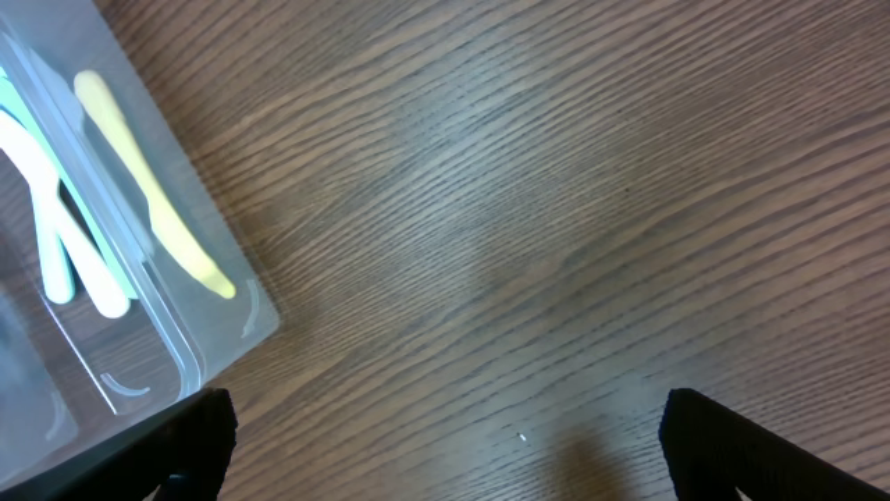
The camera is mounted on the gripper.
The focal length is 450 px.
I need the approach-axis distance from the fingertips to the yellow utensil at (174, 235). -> about 7.6 inches
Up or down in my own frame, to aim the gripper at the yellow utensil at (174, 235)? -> down
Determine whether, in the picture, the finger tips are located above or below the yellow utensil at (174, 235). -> below
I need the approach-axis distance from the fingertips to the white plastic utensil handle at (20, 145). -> about 9.1 inches
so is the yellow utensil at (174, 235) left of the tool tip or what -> yes
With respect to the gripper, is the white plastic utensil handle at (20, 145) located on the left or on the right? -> left
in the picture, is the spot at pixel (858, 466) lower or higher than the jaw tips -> lower
